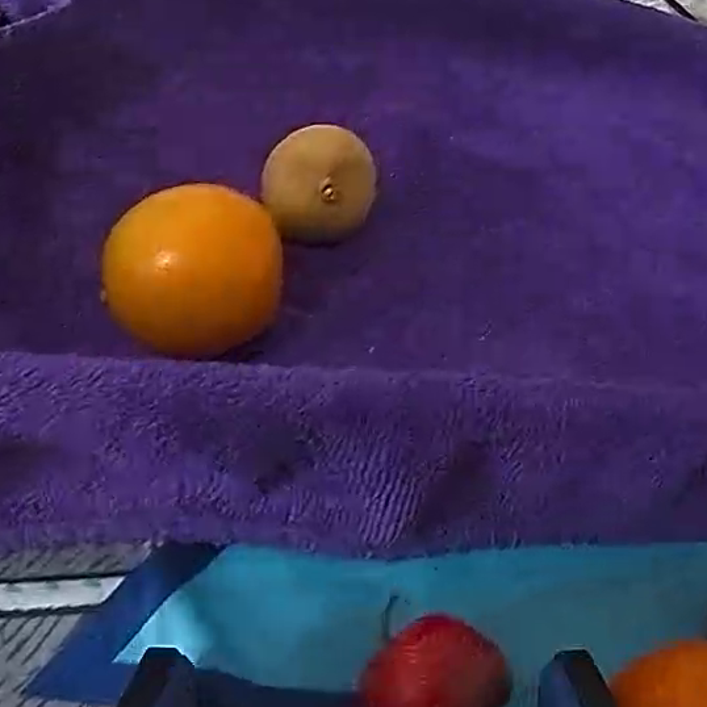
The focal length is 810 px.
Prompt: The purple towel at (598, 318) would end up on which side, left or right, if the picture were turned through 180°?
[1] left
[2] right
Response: 1

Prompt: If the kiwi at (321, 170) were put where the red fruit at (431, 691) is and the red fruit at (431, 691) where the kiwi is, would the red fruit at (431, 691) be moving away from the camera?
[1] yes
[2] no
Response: 1

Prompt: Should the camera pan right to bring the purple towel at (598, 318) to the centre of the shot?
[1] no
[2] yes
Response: 2

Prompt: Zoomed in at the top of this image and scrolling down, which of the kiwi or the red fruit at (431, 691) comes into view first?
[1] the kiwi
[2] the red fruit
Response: 1

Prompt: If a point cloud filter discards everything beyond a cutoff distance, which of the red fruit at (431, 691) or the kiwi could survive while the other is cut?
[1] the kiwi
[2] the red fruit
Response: 2

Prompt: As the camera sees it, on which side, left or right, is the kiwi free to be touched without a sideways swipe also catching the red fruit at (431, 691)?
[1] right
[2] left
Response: 2

